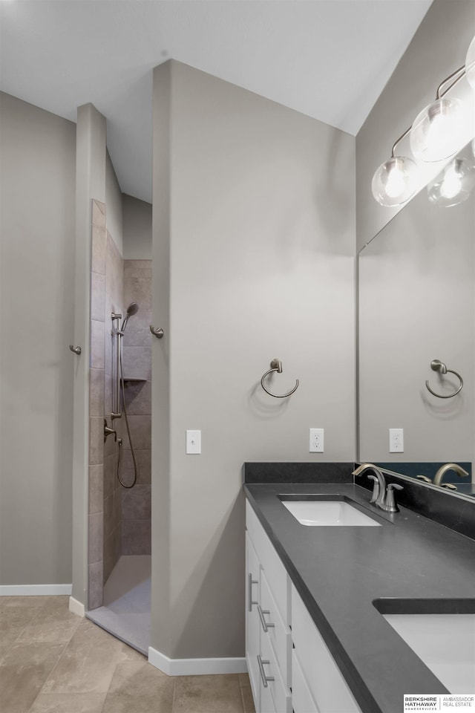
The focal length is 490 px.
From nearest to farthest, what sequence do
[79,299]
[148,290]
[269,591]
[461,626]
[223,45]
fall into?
1. [461,626]
2. [269,591]
3. [223,45]
4. [79,299]
5. [148,290]

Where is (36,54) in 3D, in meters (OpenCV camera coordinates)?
(-1.07, -1.61, 2.64)

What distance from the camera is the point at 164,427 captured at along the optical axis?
2342mm

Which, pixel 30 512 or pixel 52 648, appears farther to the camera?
pixel 30 512

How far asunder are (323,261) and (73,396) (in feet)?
6.13

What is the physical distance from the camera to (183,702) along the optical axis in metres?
2.05

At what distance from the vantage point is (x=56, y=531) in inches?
126

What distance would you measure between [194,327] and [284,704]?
1.51 metres

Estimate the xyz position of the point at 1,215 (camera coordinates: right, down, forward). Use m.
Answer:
(-1.58, -0.94, 3.30)

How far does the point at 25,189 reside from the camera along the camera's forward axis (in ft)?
10.9

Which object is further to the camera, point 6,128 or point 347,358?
point 6,128

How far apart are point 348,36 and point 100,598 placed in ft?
10.4

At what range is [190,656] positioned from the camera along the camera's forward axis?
228cm

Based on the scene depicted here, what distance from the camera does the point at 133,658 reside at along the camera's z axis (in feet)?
7.91

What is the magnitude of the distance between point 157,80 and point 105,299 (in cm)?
135

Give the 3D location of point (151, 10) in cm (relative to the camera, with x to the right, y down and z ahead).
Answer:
(-37, -150, 214)

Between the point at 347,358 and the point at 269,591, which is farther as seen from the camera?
the point at 347,358

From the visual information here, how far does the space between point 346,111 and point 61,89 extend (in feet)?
5.61

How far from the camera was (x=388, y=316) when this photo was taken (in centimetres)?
206

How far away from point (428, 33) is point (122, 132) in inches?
82.6

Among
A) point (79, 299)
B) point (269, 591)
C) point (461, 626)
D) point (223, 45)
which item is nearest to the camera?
point (461, 626)

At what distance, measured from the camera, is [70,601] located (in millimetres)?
2953

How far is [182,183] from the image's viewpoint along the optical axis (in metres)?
2.37
